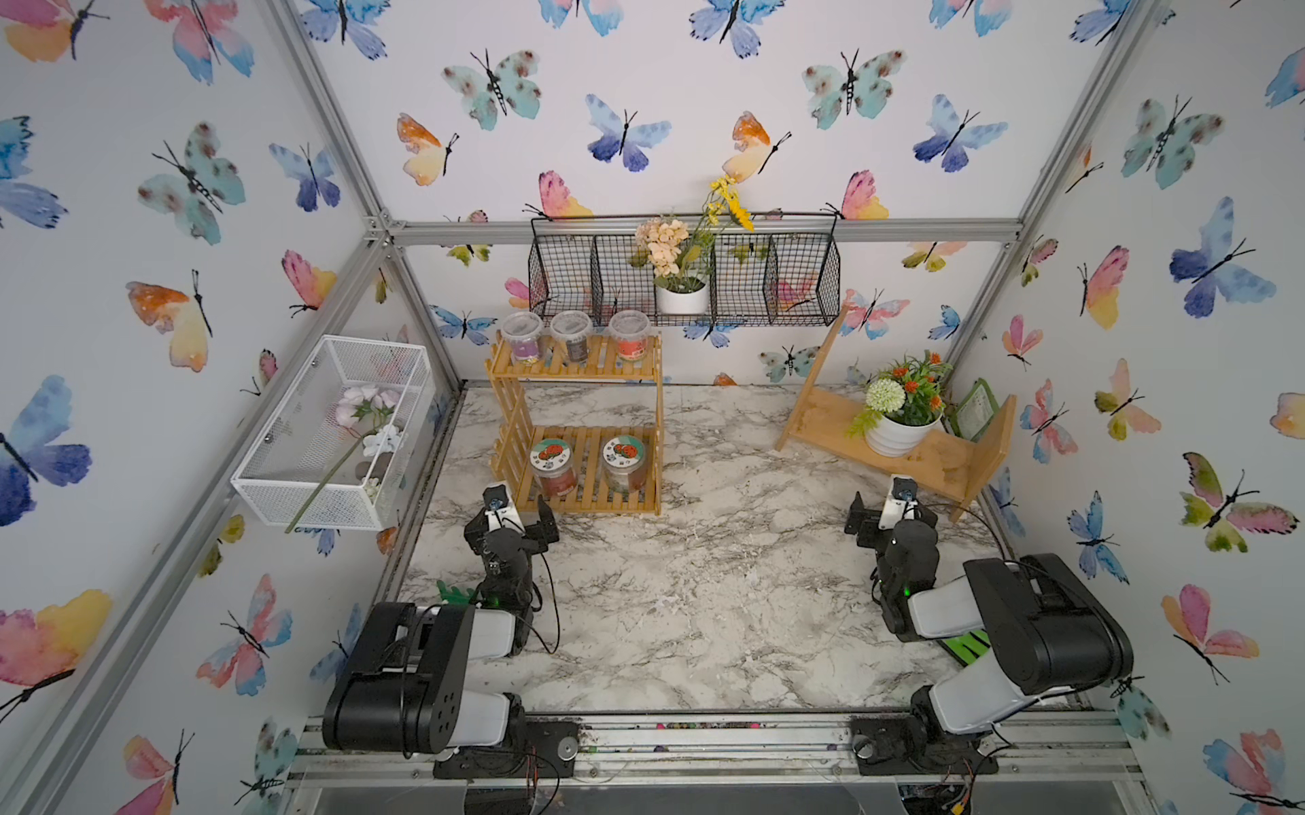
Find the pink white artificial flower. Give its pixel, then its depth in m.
(361, 409), 0.755 m
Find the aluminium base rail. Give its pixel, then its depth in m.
(1087, 759), 0.747 m
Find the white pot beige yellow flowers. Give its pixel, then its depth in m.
(677, 250), 0.837 m
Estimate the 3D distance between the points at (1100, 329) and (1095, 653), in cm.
57.5
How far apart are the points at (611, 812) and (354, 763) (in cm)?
38.1
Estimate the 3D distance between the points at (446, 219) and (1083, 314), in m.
1.119
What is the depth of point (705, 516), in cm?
100.8
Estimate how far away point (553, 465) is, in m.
0.955
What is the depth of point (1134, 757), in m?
0.748
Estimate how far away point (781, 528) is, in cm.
99.2
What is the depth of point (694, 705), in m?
0.798
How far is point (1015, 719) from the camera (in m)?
0.794
